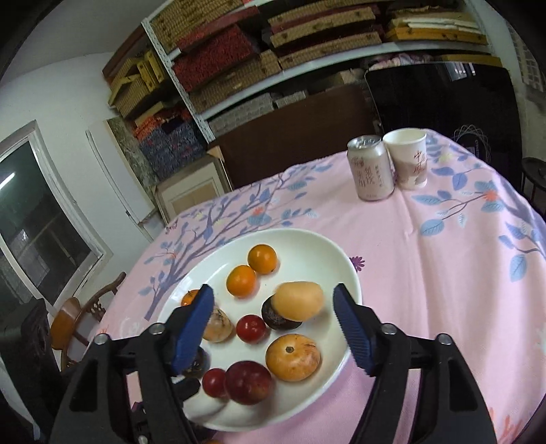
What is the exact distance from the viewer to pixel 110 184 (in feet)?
3.547

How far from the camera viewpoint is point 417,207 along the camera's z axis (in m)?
0.243

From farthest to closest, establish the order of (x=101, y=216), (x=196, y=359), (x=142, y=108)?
(x=142, y=108)
(x=101, y=216)
(x=196, y=359)

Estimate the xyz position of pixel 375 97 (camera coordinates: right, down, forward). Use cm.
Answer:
(44.0, -59.5, 69.9)

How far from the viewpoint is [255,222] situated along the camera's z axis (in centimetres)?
40.5

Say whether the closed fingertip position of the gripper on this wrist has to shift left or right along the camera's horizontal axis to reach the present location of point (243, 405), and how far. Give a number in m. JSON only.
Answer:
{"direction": "left", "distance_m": 0.029}

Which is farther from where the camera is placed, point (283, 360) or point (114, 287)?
point (114, 287)

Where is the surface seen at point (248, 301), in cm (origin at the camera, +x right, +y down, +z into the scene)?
(-3.2, 8.5, 25.0)

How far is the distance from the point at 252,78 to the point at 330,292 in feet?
3.493

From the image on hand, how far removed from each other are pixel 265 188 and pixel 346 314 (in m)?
0.437

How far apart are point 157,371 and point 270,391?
0.421 feet

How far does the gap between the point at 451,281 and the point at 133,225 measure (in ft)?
5.253

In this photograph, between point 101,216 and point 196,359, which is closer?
point 196,359

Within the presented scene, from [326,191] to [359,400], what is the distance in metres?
0.338

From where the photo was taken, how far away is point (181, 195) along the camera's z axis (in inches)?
50.88

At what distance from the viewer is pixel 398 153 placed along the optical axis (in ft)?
0.827

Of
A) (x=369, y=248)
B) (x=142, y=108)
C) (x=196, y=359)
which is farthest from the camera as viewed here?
(x=142, y=108)

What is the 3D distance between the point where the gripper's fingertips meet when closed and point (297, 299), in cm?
4.4

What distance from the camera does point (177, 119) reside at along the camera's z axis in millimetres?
1267

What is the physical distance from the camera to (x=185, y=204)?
131.5 cm

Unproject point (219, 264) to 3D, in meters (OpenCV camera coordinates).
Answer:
(-0.083, 0.047, 0.311)

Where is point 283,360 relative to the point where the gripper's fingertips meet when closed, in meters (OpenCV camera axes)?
(0.006, 0.062, 0.013)

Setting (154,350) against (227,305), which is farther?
(227,305)

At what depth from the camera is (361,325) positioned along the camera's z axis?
77 mm

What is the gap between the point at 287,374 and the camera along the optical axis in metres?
0.138

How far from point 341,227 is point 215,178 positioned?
1.028 meters

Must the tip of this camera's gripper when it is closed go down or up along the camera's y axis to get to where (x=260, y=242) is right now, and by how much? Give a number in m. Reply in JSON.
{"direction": "up", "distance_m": 0.023}
